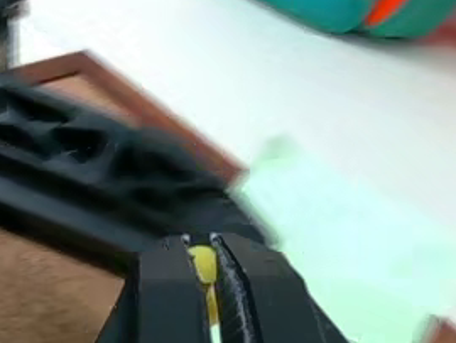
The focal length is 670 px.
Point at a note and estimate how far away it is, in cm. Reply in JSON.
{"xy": [343, 255], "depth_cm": 14.6}
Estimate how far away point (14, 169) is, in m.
0.132
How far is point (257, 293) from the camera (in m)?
0.078
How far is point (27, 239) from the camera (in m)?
0.146
